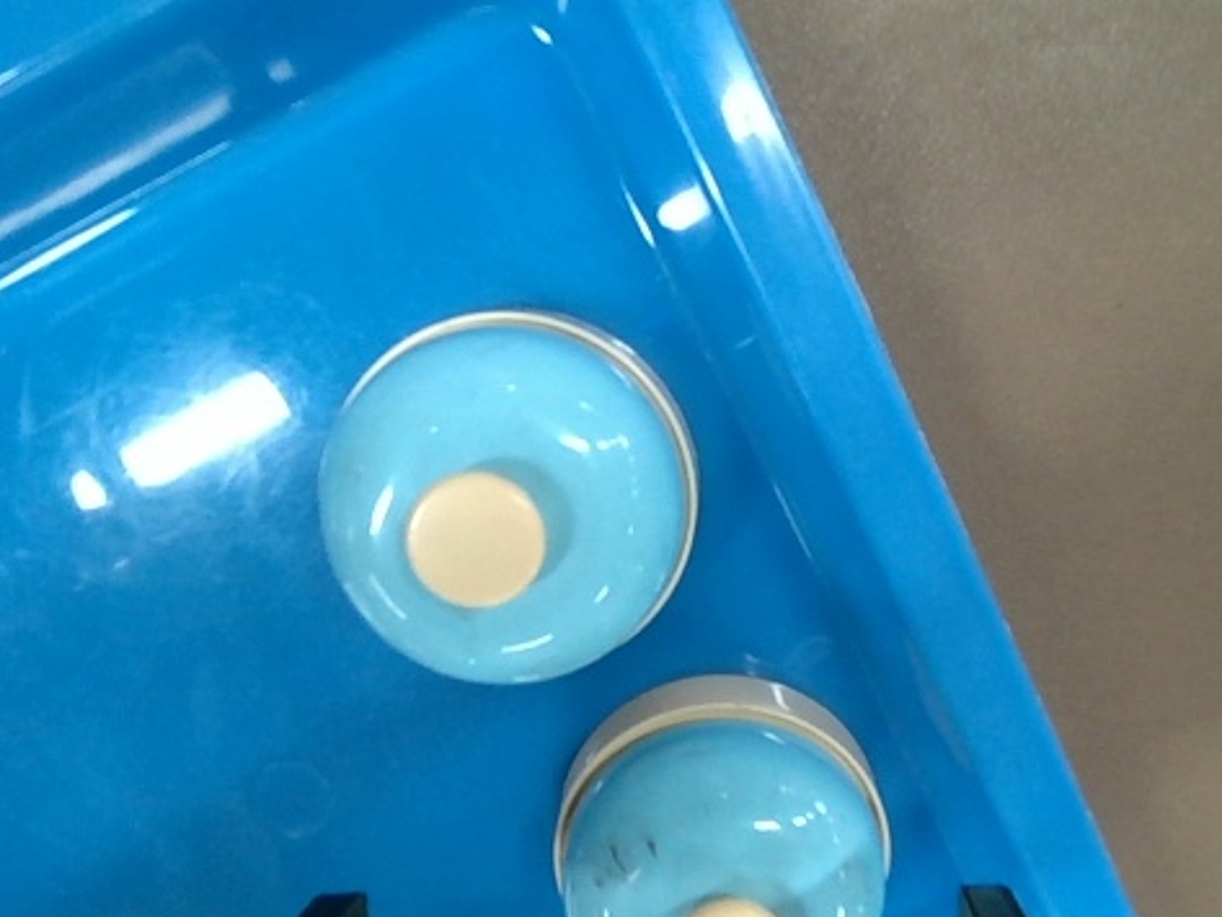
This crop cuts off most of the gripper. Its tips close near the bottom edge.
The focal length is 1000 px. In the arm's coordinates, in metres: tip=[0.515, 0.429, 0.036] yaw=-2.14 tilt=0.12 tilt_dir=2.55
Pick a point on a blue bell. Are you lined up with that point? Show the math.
Blue bell: at (724, 889)
Where the gripper would land: (663, 907)
Offset right in the image ~ 0.010 m
Offset up in the image ~ 0.004 m
Image right, in the arm's axes = (cos(yaw), sin(yaw)) = (cos(-2.14), sin(-2.14)) = (-0.539, -0.842)
Image up, in the arm's axes = (-sin(yaw), cos(yaw)) = (0.842, -0.539)
Move = offset right * image right + offset up * image up = 0.010 * (-0.539, -0.842) + 0.004 * (0.842, -0.539) = (-0.002, -0.011) m
Goal = tip + move = (0.515, 0.429) + (-0.002, -0.011) = (0.513, 0.418) m
Distance to move = sqrt((-0.002)**2 + (-0.011)**2) = 0.011 m
Lined up (within 0.02 m)? 0.011 < 0.02, so yes
